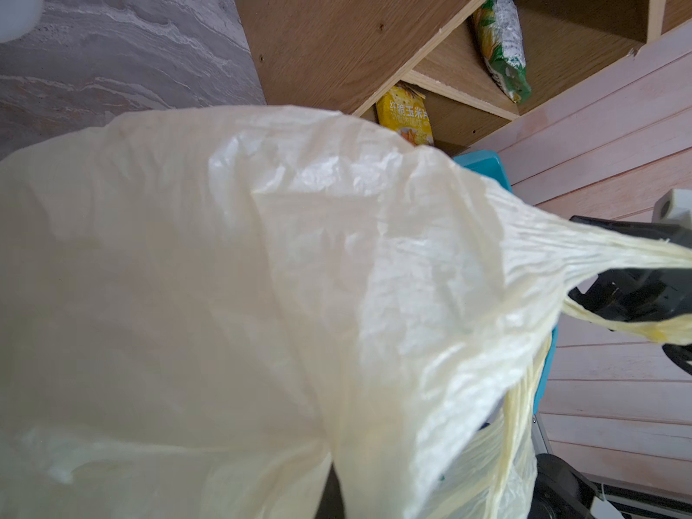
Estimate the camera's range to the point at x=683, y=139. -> 41.6 cm
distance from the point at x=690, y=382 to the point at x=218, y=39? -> 84.8 cm
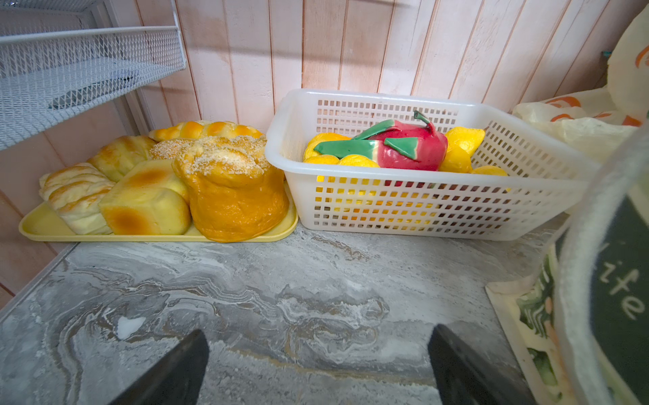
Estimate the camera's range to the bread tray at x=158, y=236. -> 24.5 cm
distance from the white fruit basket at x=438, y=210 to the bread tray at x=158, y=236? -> 30.1 cm
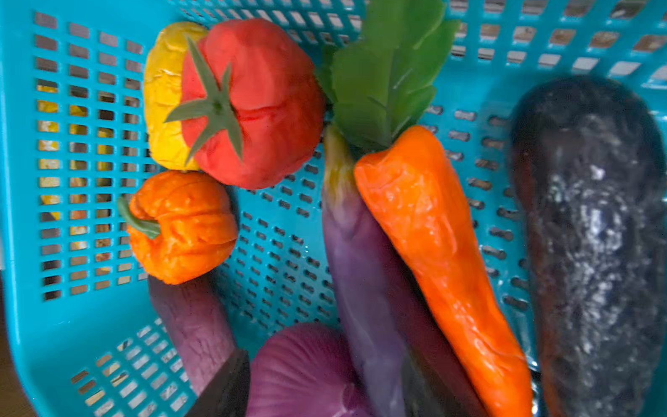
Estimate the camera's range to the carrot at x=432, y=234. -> 11.2 cm
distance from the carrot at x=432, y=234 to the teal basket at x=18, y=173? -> 22.6 cm
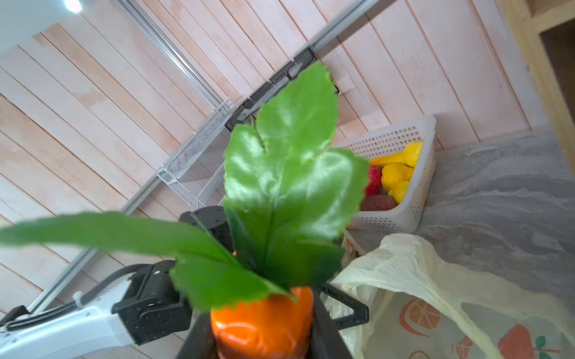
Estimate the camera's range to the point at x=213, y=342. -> 7.4 cm
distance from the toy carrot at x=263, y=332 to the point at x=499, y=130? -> 67.8 cm
